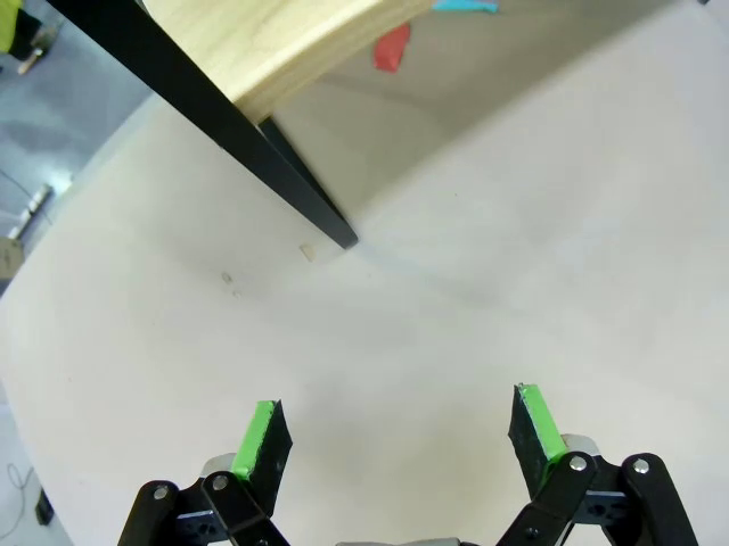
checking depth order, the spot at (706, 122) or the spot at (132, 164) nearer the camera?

The spot at (706, 122).

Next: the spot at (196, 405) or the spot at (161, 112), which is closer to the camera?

The spot at (196, 405).

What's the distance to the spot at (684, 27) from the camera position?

8.9 inches.

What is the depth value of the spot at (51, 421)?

11.3 inches.

